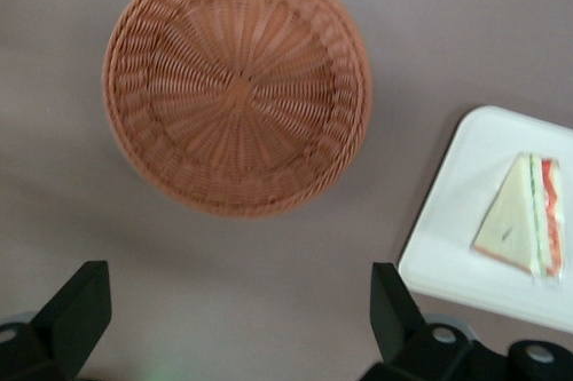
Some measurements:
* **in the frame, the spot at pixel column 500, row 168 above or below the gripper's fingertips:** above
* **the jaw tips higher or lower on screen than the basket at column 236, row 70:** lower
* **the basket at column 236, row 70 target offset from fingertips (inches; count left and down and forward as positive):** [1, -2, 15]
